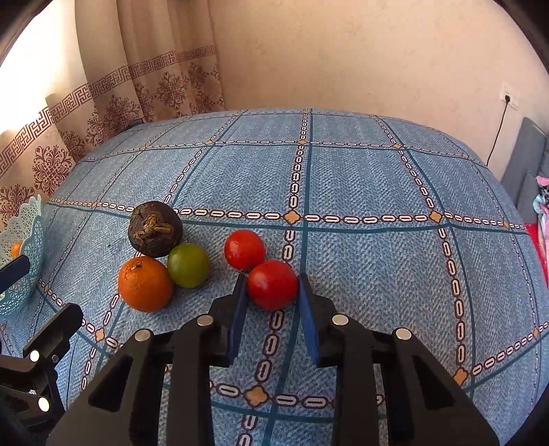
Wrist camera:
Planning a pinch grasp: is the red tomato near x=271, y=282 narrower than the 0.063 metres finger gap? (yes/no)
Yes.
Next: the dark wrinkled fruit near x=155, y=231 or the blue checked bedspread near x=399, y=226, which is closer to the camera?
dark wrinkled fruit
